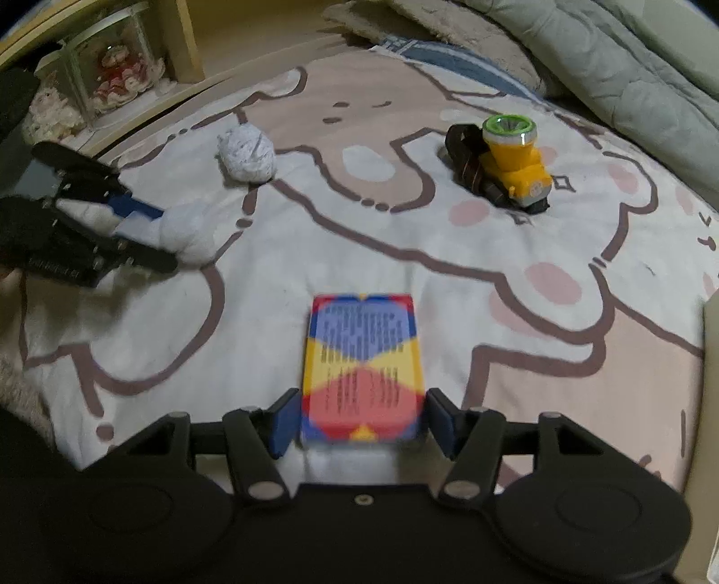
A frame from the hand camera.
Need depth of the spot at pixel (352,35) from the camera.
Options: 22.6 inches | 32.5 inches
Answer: 22.6 inches
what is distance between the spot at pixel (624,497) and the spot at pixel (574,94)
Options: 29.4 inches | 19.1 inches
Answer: 29.4 inches
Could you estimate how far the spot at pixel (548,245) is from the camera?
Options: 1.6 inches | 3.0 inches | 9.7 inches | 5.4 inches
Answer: 9.7 inches
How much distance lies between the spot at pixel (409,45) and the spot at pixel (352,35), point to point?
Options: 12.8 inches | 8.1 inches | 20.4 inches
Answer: 8.1 inches
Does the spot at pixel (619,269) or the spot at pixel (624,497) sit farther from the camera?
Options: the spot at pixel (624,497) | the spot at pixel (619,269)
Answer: the spot at pixel (619,269)
